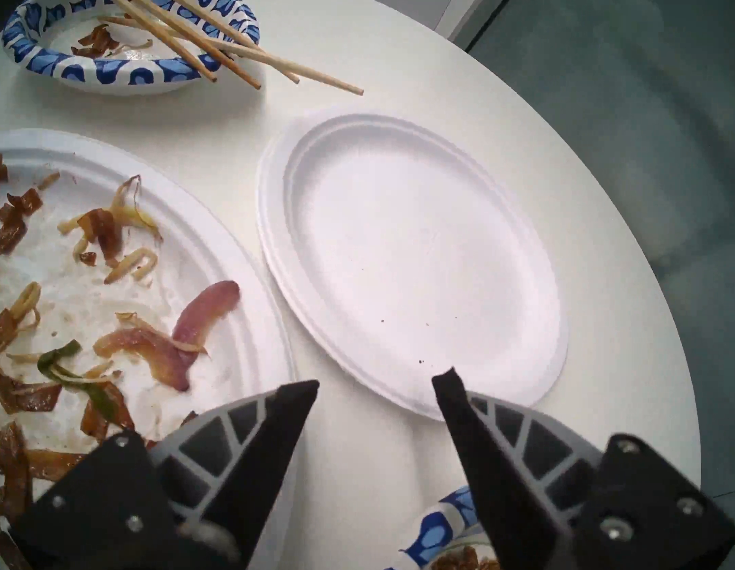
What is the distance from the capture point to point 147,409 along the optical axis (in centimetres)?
12.3

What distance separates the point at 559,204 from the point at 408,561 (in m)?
0.44

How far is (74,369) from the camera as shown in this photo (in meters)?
0.12

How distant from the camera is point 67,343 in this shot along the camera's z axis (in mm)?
119

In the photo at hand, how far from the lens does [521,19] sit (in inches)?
32.95

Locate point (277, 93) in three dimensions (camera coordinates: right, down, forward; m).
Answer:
(-0.071, -0.151, 0.253)

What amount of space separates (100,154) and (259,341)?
0.12 m

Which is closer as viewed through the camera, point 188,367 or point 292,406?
point 292,406

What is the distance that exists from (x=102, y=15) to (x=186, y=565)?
0.35 m

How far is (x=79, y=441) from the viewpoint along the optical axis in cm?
10.5

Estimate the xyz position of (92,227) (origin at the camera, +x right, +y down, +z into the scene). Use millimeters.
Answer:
(-127, -27, 139)

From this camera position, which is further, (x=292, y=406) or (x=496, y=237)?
(x=496, y=237)

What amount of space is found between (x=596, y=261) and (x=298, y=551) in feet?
1.44

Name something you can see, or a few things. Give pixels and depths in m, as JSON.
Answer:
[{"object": "clean white plate", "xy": [417, 268], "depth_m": 0.232}]

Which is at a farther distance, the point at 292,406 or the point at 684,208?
the point at 684,208

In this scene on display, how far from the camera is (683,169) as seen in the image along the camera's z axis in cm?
50.5

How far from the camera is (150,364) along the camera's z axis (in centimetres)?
13.1

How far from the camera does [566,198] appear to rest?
0.43 metres
